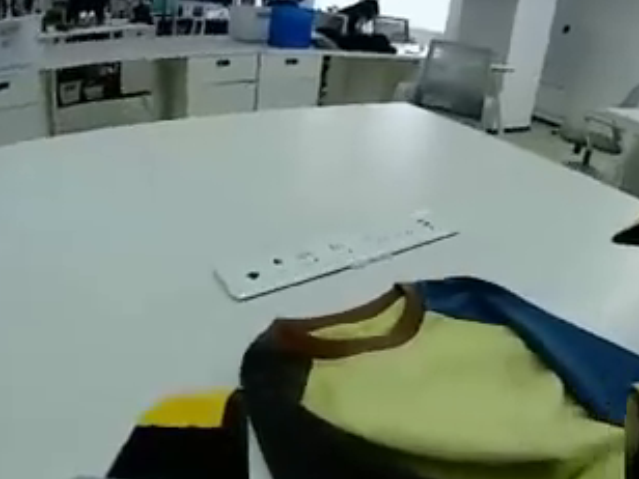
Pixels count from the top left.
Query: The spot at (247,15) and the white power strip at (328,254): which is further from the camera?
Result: The spot at (247,15) sits farther back.
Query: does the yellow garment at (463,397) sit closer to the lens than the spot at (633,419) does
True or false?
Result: False
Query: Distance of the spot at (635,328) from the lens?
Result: 34.9 cm or so.
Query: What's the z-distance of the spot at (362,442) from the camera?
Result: Looks like 24.0 cm.
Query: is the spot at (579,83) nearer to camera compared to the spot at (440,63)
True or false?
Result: False
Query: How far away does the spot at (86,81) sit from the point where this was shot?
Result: The spot at (86,81) sits about 384.9 cm away.
